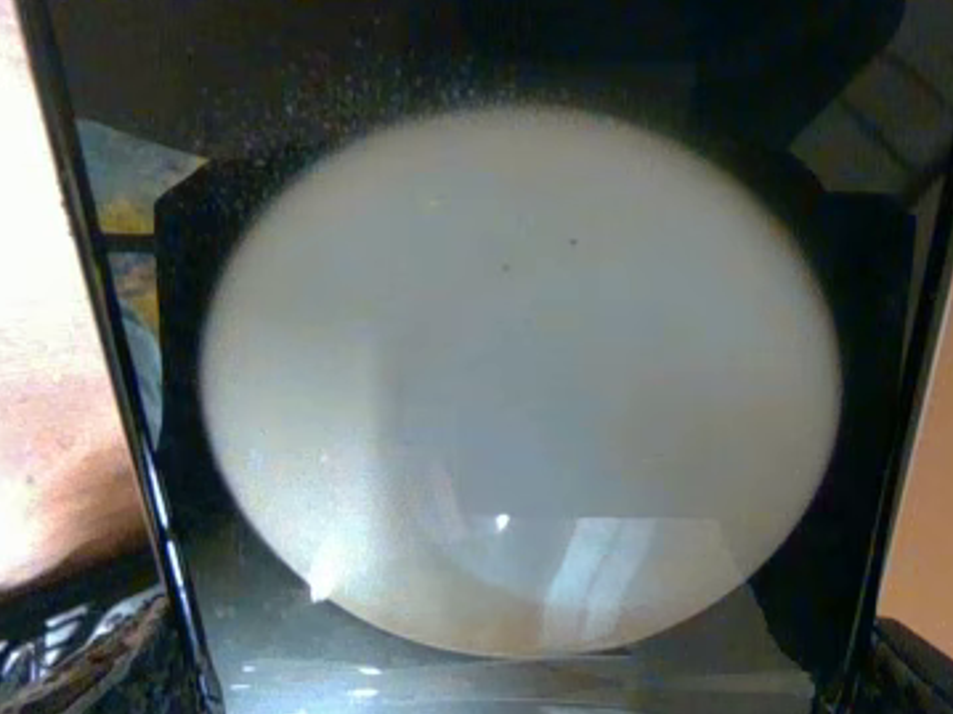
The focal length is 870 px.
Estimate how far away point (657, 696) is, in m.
0.095
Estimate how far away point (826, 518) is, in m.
0.084
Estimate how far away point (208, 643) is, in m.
0.091
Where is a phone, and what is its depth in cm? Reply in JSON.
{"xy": [521, 139], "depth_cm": 6.9}
